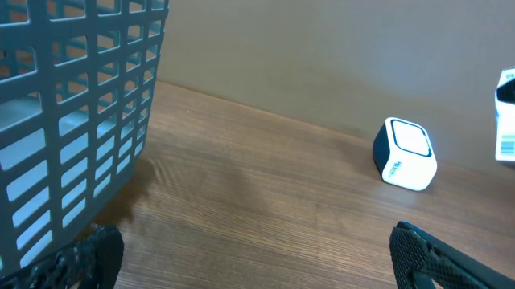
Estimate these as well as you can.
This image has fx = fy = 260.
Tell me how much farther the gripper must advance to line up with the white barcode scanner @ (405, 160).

32.7 centimetres

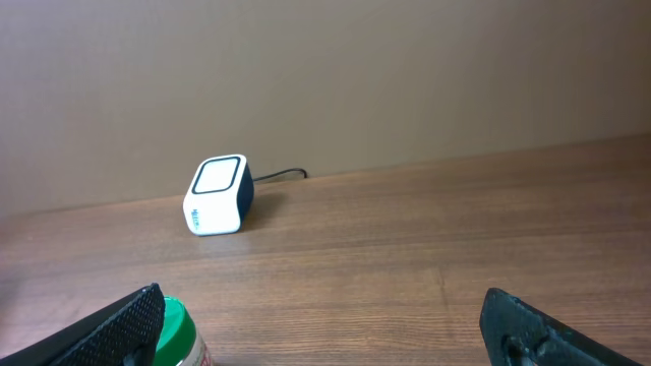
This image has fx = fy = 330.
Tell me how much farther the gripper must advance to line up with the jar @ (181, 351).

8.7 centimetres

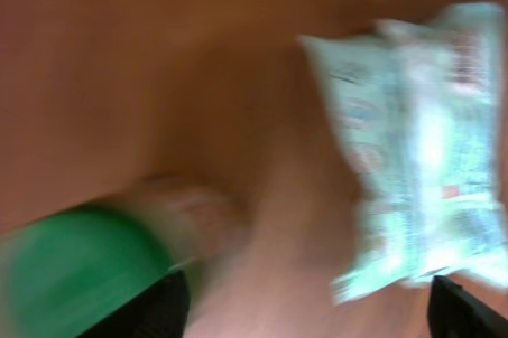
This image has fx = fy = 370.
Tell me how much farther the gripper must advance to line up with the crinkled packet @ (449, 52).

8.7 centimetres

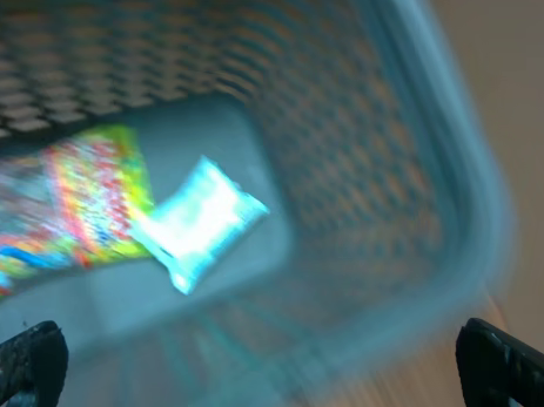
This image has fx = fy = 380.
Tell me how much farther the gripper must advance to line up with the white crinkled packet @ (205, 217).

29.9 centimetres

